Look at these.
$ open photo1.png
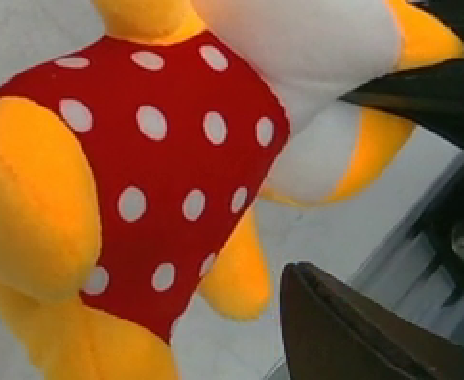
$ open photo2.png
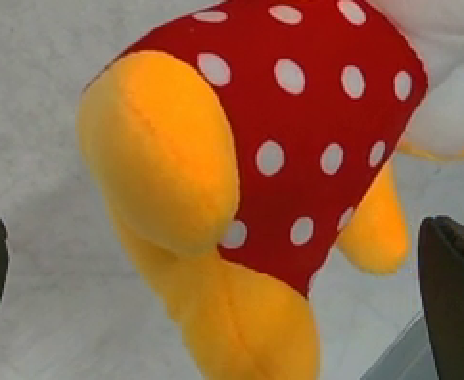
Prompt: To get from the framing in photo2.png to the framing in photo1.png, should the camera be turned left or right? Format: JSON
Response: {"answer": "right"}

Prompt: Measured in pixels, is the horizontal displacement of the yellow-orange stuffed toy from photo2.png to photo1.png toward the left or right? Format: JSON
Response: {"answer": "left"}

